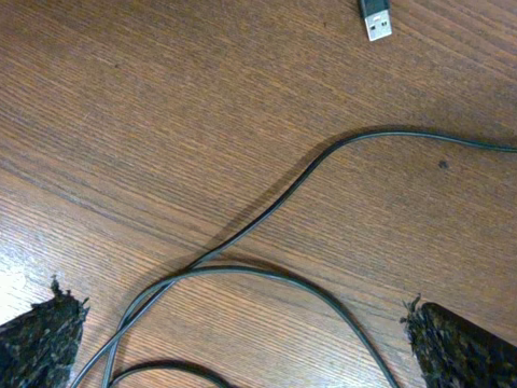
By how much, and which way, is the USB plug located at <381, 31> off to the side of the gripper? Answer in cm. Answer in JSON. Count right as positive. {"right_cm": 7.2}
How big a vertical shift, in the gripper's own frame, aims the gripper at the USB plug located at <381, 31>? Answer in cm. Answer in JSON. Positive means down. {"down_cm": -6.8}
What forward distance along the approach axis separates the fingertips from the USB plug located at <381, 31>? Answer in cm. Answer in JSON. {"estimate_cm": 14.4}
